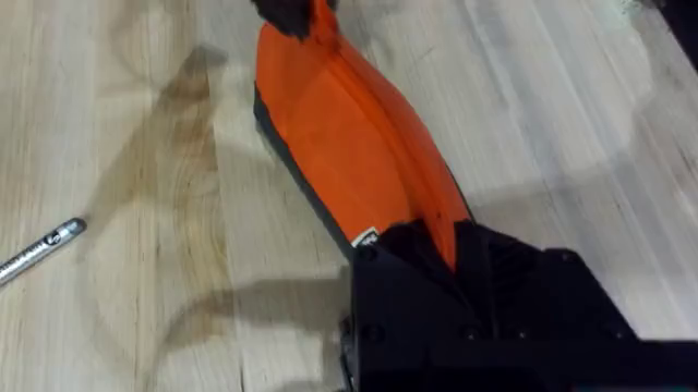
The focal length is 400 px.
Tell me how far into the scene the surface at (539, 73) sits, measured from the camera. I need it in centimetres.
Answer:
31.6 cm
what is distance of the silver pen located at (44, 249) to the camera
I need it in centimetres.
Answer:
27.2 cm
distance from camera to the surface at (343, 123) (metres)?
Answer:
0.208 m
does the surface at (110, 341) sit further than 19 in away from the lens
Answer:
no
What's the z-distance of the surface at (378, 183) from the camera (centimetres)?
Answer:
20.4 cm
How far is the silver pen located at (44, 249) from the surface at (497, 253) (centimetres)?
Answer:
29.1 cm
